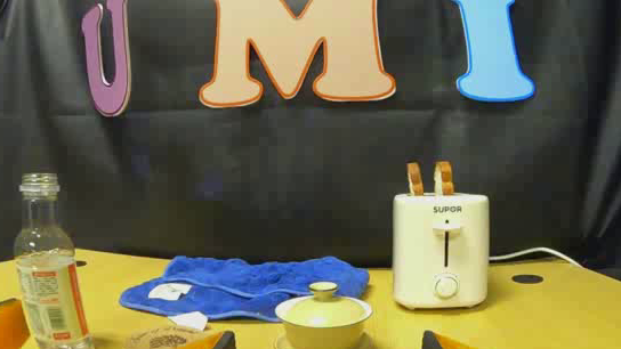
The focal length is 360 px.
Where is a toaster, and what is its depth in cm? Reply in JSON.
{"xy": [441, 220], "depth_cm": 44.0}
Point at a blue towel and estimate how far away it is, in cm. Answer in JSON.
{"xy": [238, 291], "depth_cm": 47.8}
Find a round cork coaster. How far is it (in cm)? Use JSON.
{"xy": [152, 342], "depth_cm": 32.1}
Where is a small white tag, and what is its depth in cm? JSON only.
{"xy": [167, 291], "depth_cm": 48.4}
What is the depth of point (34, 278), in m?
0.229
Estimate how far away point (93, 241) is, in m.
0.738
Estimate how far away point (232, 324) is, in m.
0.405
